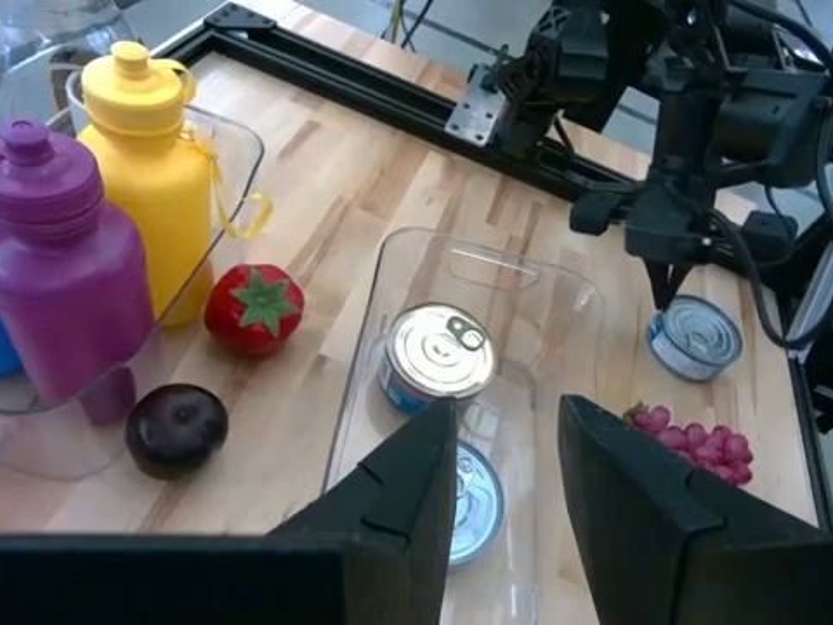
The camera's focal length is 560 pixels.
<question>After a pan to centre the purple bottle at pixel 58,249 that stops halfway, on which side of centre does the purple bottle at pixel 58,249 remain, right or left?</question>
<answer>left</answer>
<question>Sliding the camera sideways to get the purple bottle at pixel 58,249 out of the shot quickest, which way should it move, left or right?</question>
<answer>right</answer>
